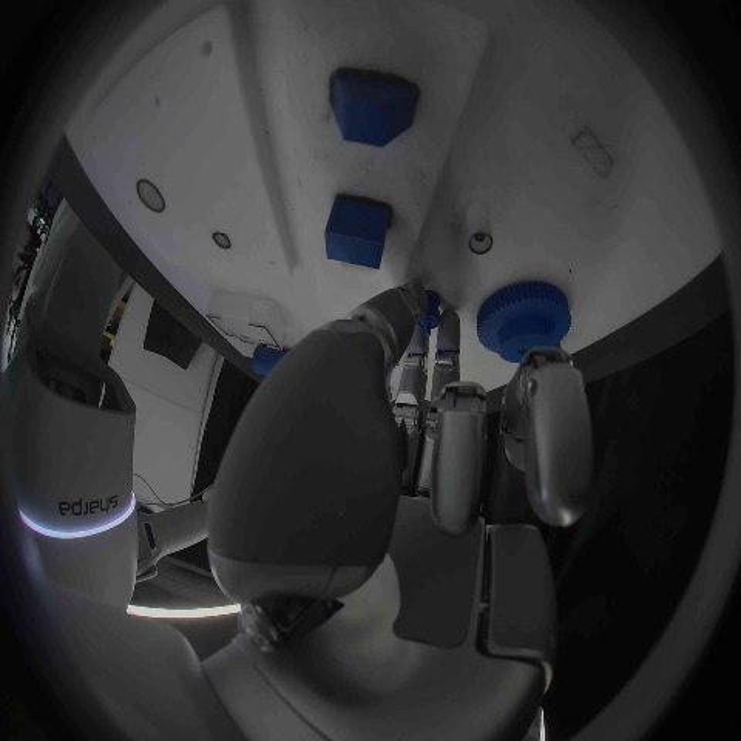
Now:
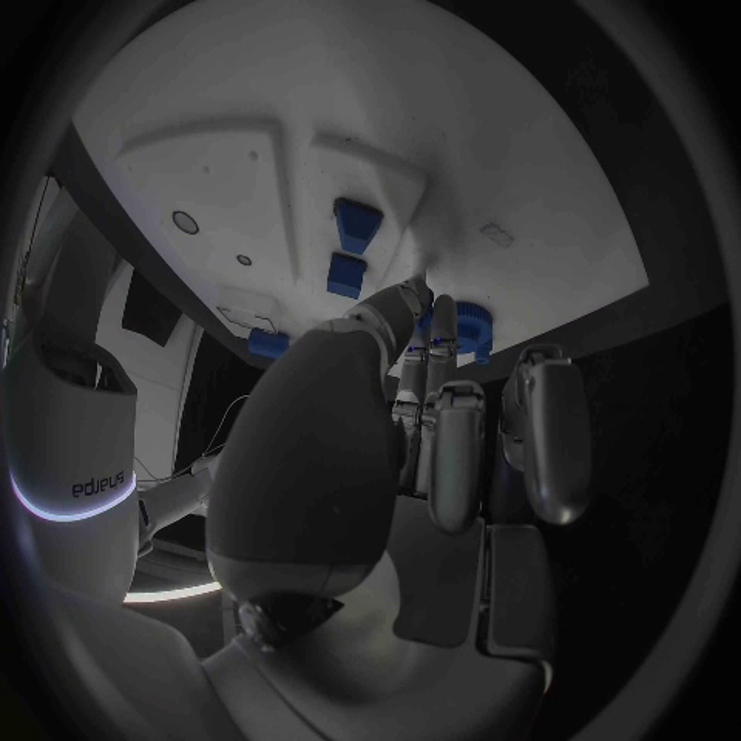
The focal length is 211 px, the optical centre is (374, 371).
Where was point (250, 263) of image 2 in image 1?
[230, 244]
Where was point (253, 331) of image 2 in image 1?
[258, 347]
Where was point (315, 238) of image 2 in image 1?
[306, 170]
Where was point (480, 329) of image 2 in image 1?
[556, 322]
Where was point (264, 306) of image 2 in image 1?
[260, 311]
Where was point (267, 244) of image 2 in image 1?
[243, 204]
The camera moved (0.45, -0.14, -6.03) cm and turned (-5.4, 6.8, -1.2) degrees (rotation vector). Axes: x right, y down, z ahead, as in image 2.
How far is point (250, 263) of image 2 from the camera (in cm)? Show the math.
In image 1: (230, 244)
Lens distortion: too large to triangulate
Depth ≈ 14.1 cm
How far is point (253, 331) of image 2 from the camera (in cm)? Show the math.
In image 1: (258, 347)
Lens distortion: too large to triangulate
Depth ≈ 29.0 cm
